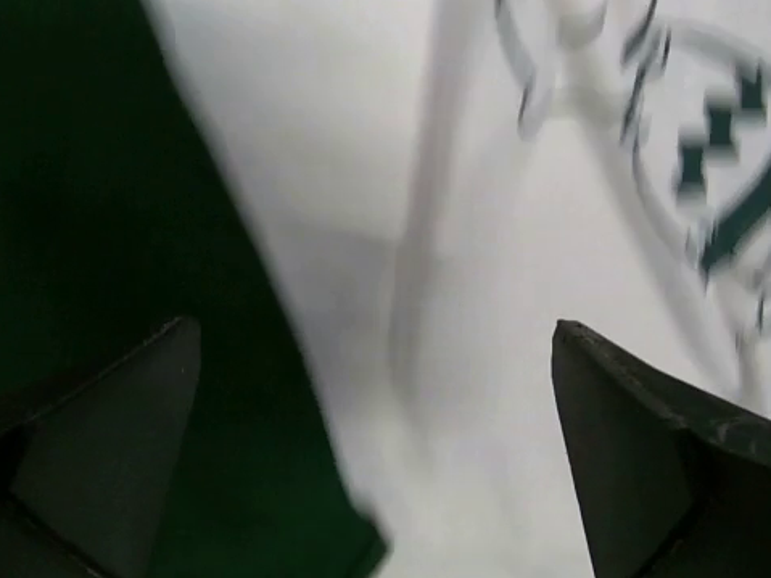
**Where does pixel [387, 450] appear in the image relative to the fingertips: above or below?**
Below.

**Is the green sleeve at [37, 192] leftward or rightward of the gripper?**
Left.

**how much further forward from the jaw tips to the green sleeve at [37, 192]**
1.7 inches.

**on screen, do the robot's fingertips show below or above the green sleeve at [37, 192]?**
Below.

